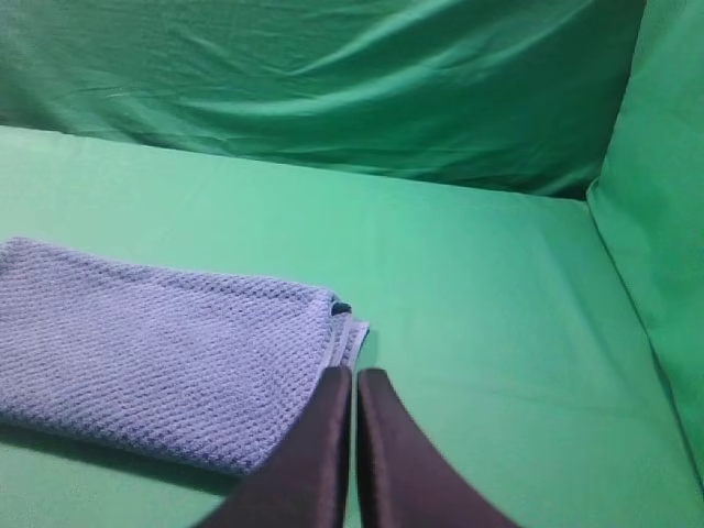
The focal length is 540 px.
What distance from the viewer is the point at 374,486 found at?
78 mm

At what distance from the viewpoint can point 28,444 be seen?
45.0cm

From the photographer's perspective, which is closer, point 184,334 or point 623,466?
point 623,466

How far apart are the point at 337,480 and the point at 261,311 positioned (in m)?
0.47

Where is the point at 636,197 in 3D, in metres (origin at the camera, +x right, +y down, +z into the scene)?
(0.321, -0.059, 0.618)

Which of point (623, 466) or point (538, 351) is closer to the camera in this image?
point (623, 466)

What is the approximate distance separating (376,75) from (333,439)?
707mm

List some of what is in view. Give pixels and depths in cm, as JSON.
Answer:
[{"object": "towel", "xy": [155, 352], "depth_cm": 49.4}]

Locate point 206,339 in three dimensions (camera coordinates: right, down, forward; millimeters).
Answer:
(-137, 84, 513)

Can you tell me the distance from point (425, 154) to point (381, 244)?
0.653 ft

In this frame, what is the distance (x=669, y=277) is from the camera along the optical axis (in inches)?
20.85

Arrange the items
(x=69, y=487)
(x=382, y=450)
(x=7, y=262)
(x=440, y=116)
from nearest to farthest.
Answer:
1. (x=382, y=450)
2. (x=69, y=487)
3. (x=7, y=262)
4. (x=440, y=116)

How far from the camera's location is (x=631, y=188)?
2.066 feet

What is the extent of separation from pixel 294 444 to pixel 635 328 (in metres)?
0.57

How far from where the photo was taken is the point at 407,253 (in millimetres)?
656

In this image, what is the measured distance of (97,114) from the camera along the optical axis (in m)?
0.87

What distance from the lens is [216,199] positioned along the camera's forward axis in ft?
2.42

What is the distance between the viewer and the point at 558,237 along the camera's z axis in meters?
0.69
